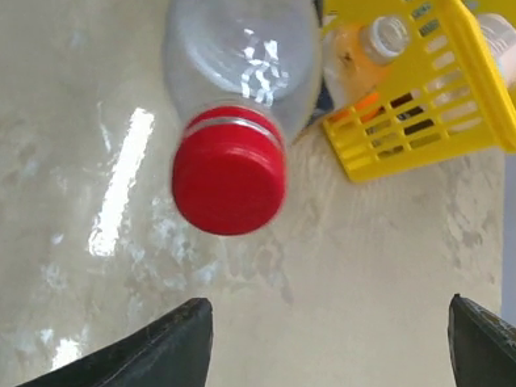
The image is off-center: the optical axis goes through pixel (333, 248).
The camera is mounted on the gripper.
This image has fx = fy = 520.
Vector, fingertips to the bottle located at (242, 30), camera axes x right, y down, z forward, centimetres.
Answer: (-2.8, -8.7, 1.4)
